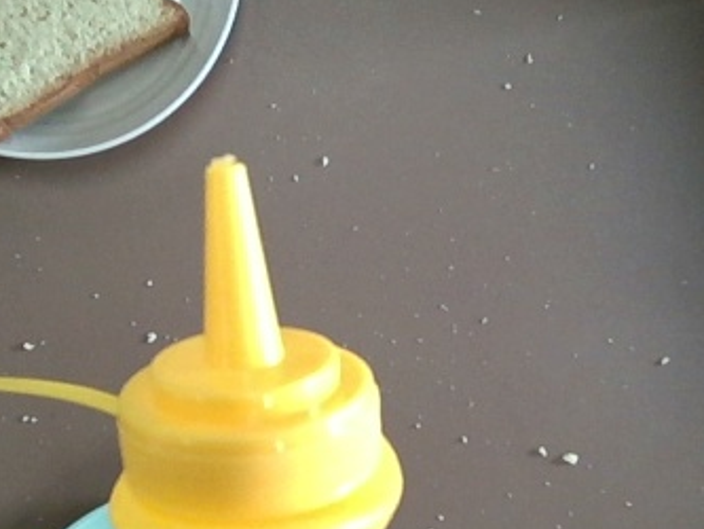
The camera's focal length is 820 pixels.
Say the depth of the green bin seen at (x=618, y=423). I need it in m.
I can't find the green bin in this picture.

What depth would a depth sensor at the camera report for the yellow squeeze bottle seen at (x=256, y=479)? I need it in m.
0.107 metres

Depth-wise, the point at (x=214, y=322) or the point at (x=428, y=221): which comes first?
the point at (x=214, y=322)

